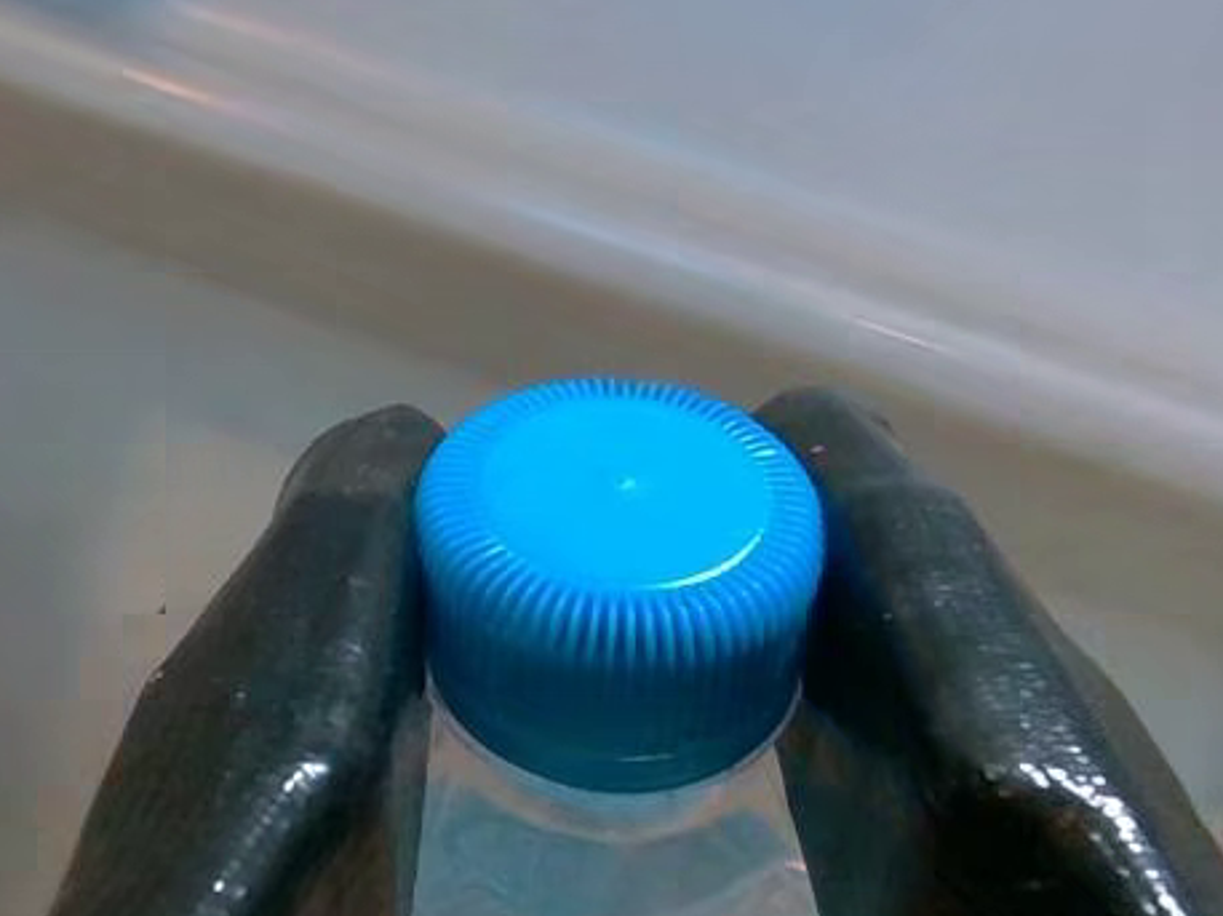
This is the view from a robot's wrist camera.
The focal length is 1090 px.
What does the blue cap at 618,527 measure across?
Roughly 26 mm
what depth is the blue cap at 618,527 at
Roughly 75 mm
